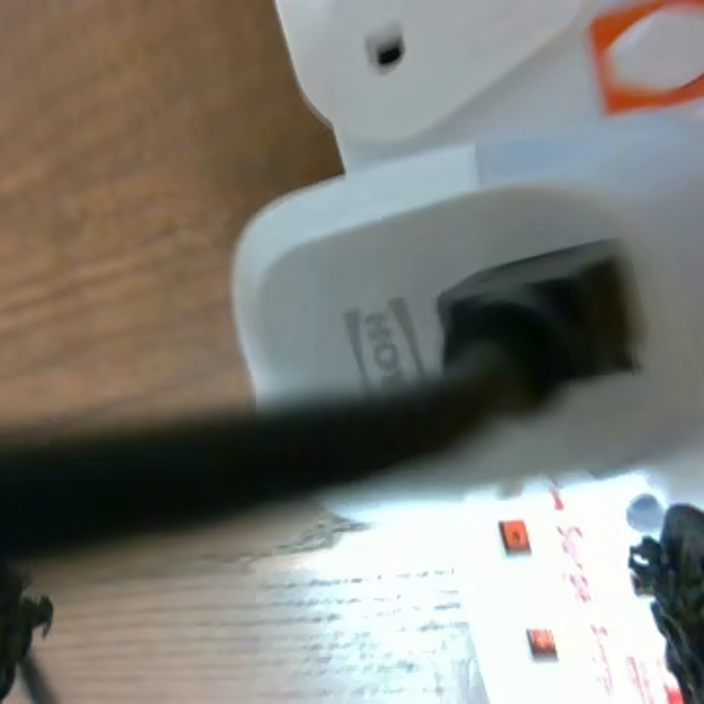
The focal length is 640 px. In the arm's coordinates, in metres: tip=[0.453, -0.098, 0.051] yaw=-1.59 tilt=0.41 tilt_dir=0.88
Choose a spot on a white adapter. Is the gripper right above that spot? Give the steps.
White adapter: at (354, 251)
Going straight down, the gripper lands at: (394, 454)
Offset right in the image ≈ 0.006 m (measured parallel to the ground, though from here the point appears left of the landing spot)
Offset up in the image ≈ 0.049 m
Image right, in the arm's axes = (cos(yaw), sin(yaw)) = (cos(-1.59), sin(-1.59)) = (-0.019, -1.000)
Image up, in the arm's axes = (-sin(yaw), cos(yaw)) = (1.000, -0.019)
Move = offset right × image right + offset up × image up = 0.006 × (-0.019, -1.000) + 0.049 × (1.000, -0.019) = (0.049, -0.007) m
Goal = tip + move = (0.453, -0.098) + (0.049, -0.007) = (0.502, -0.105) m
Length of the move = √(0.049² + (-0.007)²) = 0.049 m
Lined up (within 0.02 m)? 0.049 ≥ 0.02, so no
